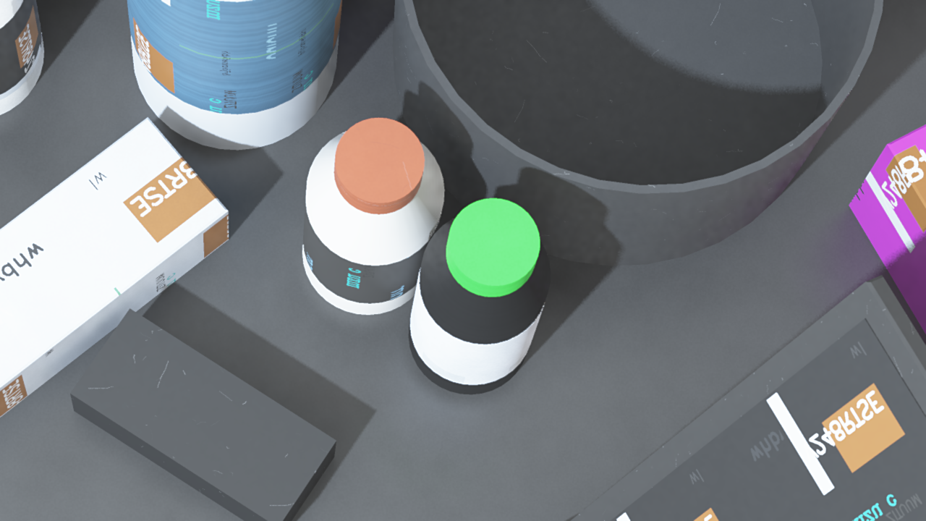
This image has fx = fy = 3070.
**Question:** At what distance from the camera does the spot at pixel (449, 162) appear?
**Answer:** 110.4 centimeters.

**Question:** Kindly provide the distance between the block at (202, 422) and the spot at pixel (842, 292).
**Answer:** 24.3 centimeters.

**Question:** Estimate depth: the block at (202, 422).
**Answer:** 107.6 centimeters.

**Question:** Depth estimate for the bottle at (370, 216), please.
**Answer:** 103.4 centimeters.

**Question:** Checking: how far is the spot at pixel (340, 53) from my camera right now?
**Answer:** 114.7 centimeters.

